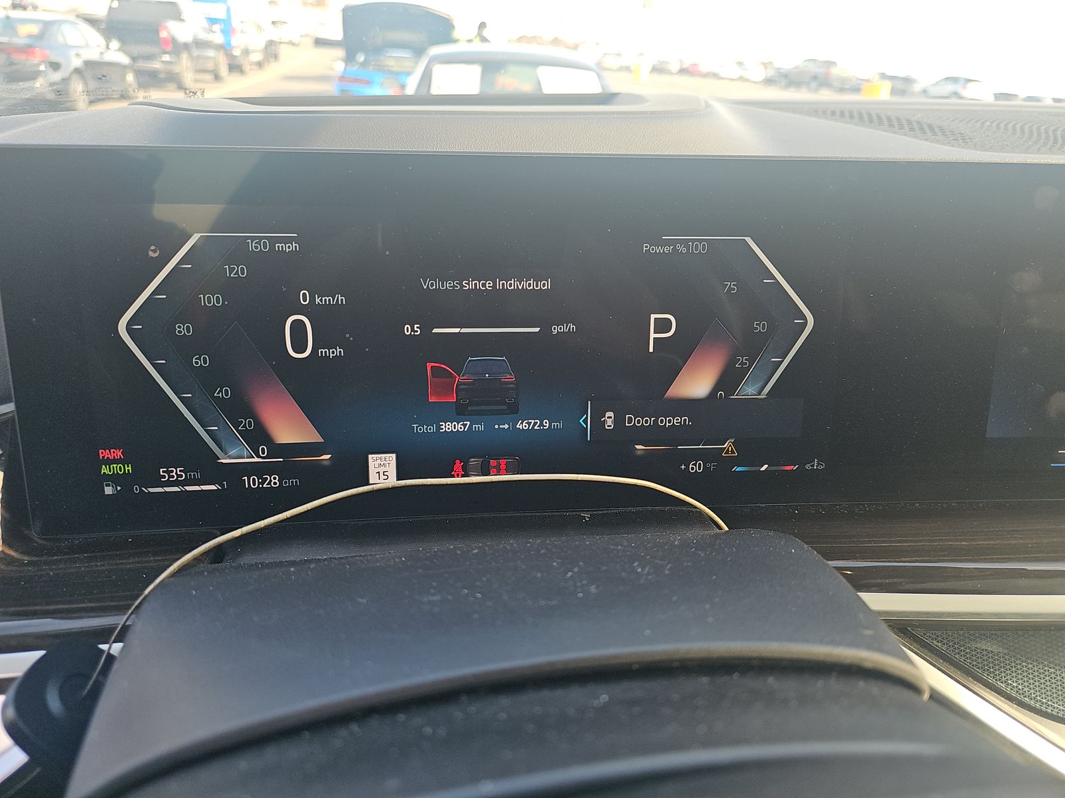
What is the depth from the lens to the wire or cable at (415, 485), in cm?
18.0
